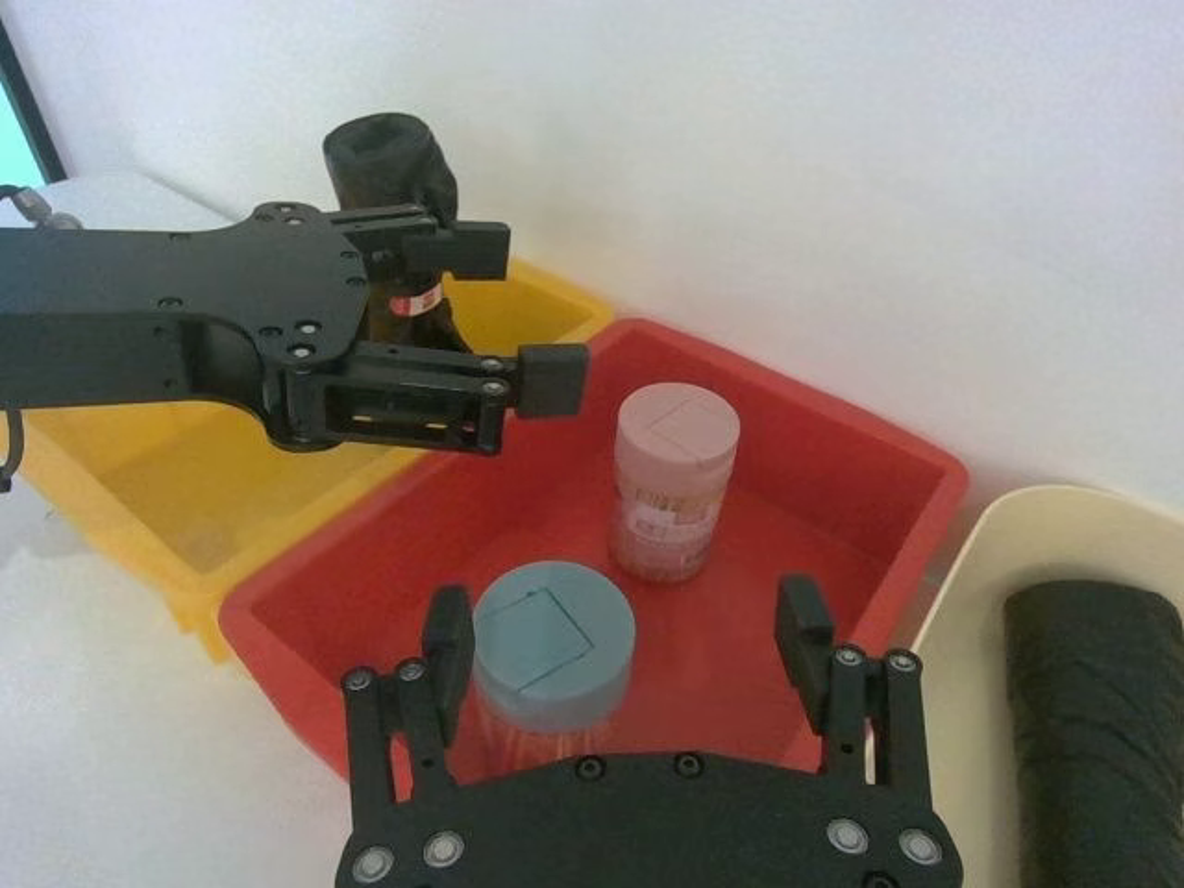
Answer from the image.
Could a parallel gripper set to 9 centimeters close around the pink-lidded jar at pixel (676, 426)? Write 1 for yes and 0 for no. 1
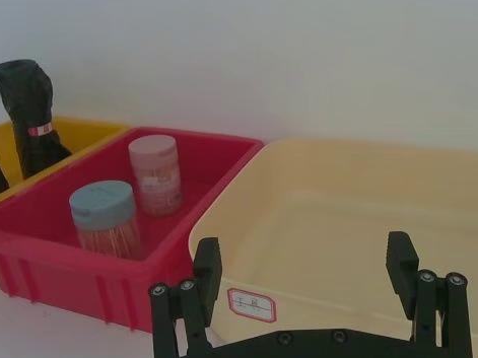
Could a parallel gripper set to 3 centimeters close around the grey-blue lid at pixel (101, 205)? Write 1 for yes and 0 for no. 0
